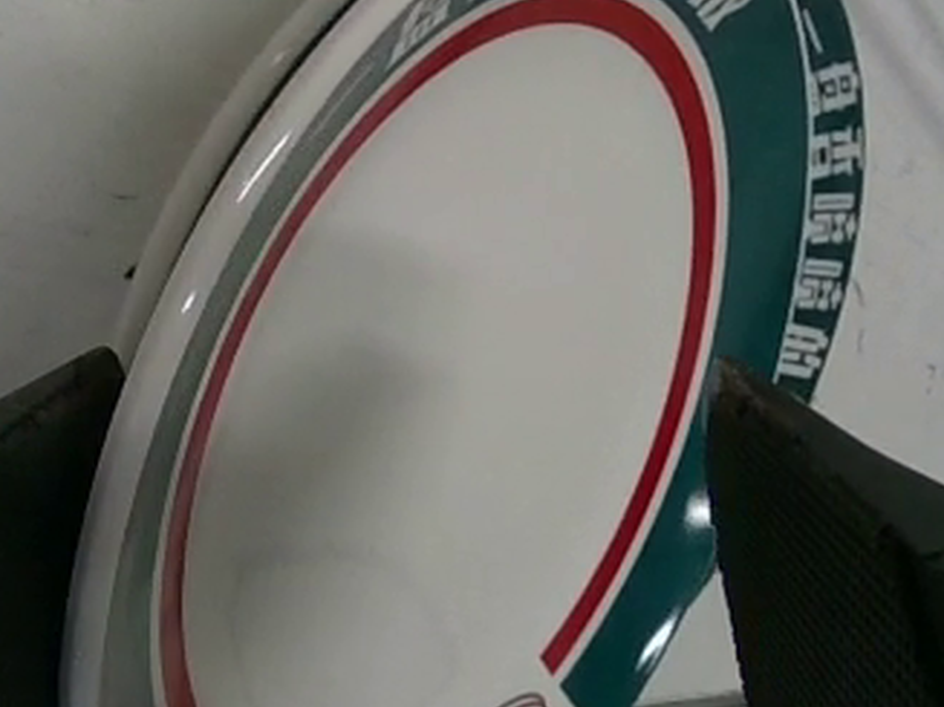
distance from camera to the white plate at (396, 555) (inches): 8.8
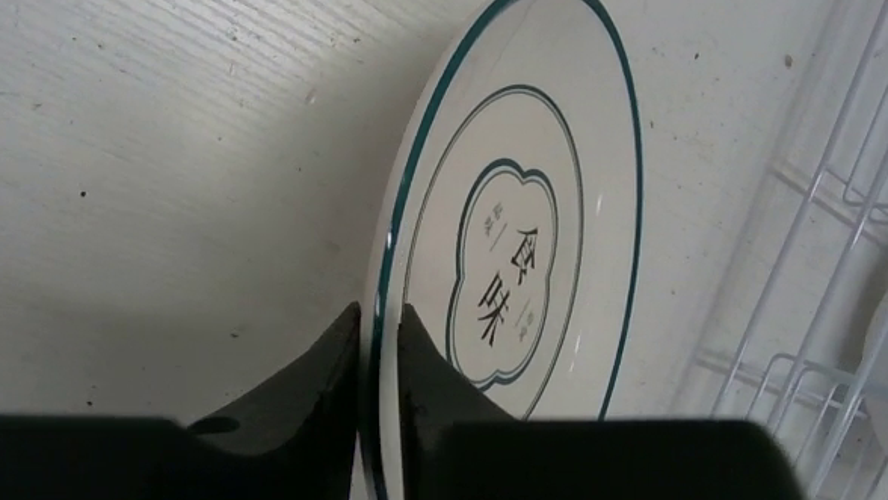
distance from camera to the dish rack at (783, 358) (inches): 13.6
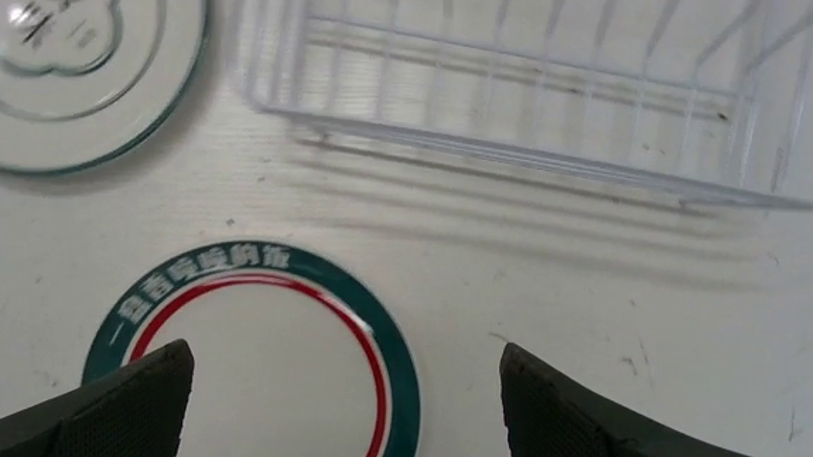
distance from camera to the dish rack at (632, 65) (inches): 13.6
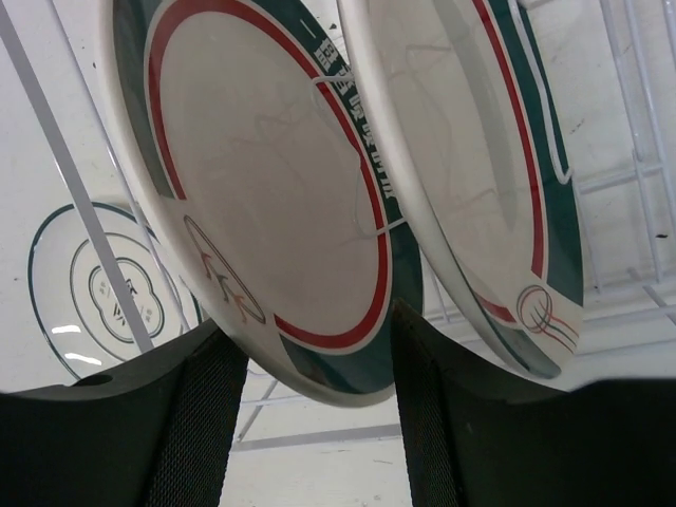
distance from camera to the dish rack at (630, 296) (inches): 10.0
